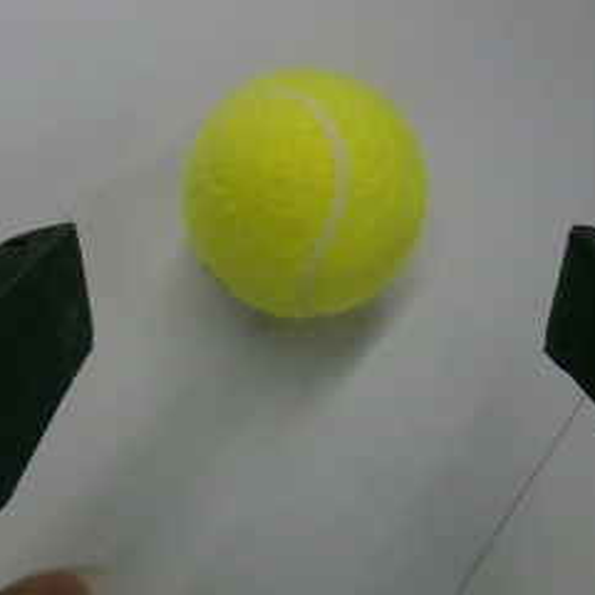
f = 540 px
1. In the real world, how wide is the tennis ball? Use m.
about 0.060 m
